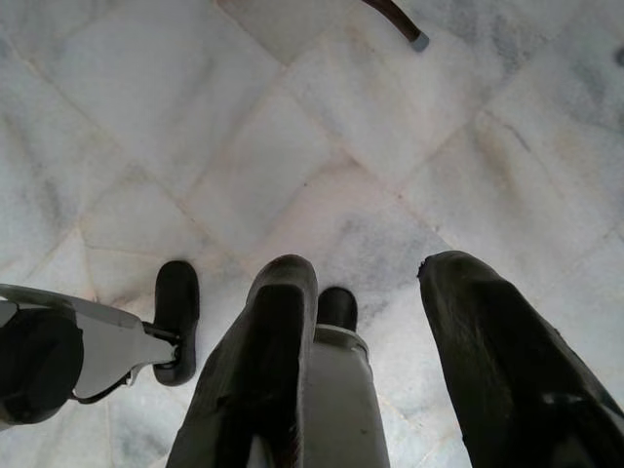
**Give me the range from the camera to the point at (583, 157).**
about 63.1 centimetres

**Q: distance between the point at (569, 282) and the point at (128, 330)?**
about 64.2 centimetres

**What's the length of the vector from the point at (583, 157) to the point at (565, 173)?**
about 3.7 centimetres

